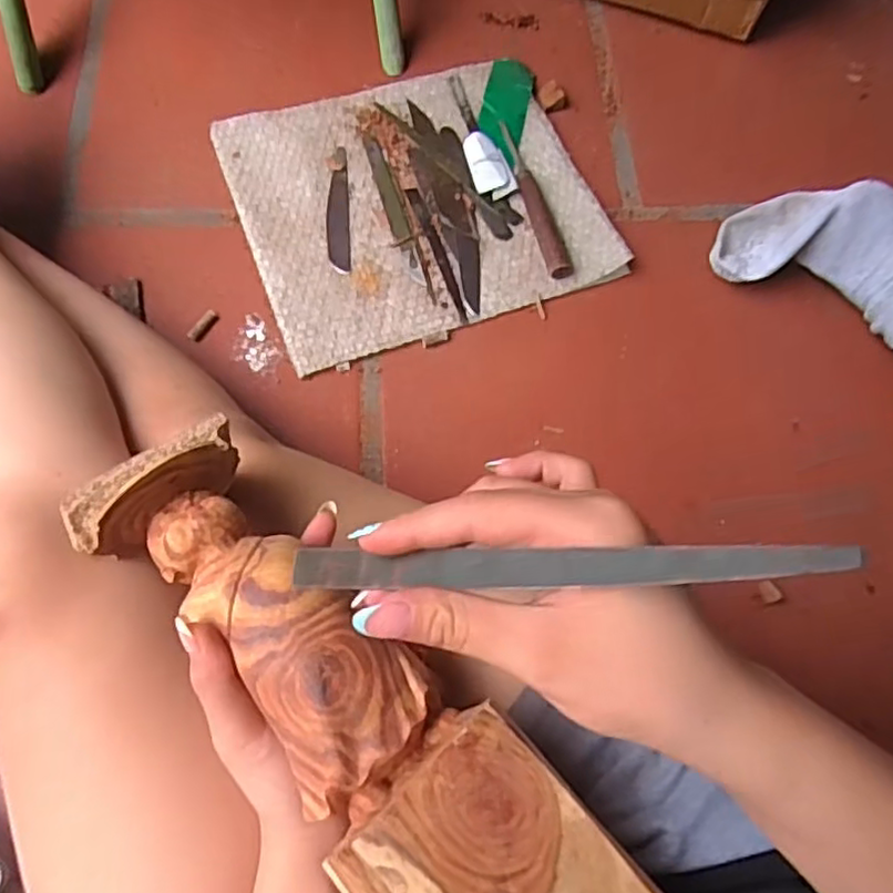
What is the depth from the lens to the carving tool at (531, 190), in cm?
65.6
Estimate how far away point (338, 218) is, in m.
0.645
